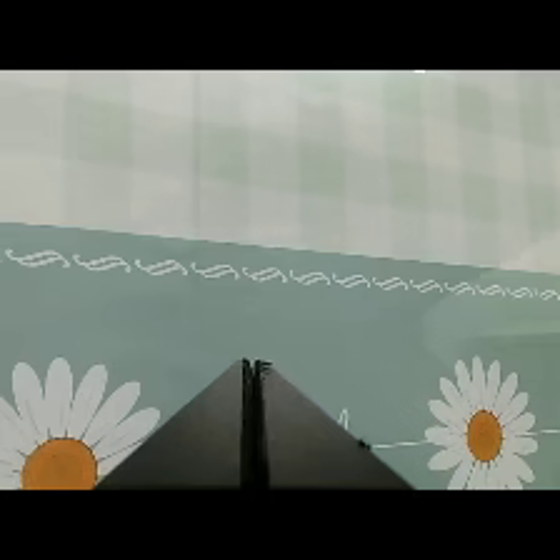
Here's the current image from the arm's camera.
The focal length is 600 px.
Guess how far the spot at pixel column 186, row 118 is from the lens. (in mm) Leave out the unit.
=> 378
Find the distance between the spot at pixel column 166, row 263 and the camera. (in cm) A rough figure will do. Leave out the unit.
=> 36
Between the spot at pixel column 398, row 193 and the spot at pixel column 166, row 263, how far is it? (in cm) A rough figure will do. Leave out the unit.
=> 20
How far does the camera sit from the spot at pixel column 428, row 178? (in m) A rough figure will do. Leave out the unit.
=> 0.47
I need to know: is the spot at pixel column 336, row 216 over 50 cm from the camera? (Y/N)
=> N
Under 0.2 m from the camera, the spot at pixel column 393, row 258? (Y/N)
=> N
